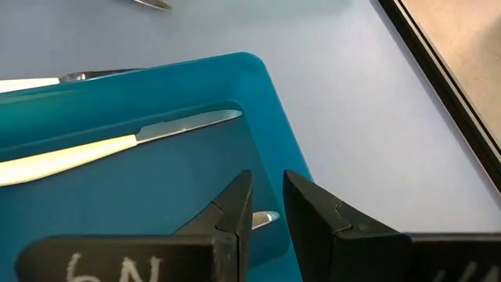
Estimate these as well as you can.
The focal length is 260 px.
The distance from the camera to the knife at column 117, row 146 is 24 cm.
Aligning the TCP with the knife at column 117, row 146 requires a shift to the left.
